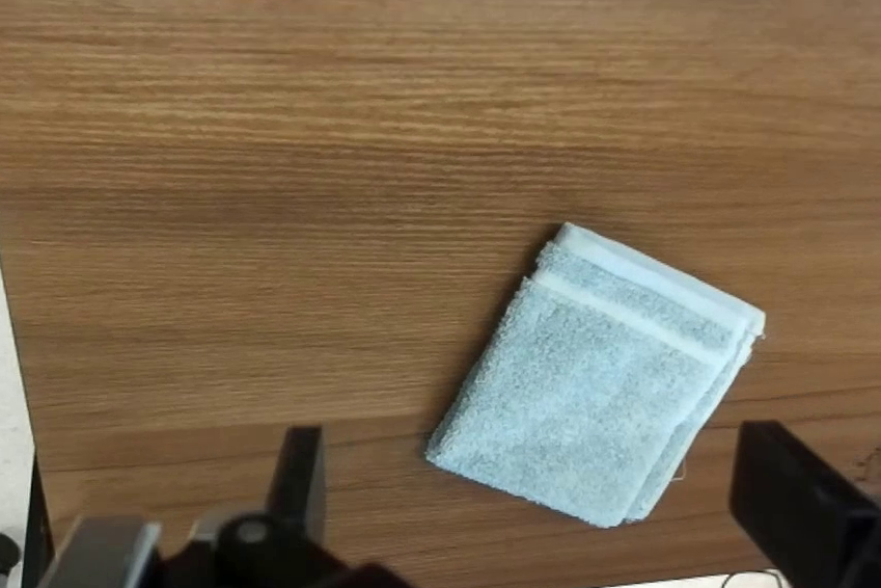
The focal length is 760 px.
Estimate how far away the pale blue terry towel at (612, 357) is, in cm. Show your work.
Actual span ≈ 18.4 cm
Opposite edges: (529, 499), (666, 266)
Span in pixels = √((666 - 529)² + (499 - 266)²) = 270 px
Distance from the camera = focal length × actual span / span in pixels = 760 × 18.4 / 270 = 51.8 cm
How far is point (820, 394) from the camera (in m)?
0.554
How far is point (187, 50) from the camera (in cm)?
38.3
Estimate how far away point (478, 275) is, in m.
0.465
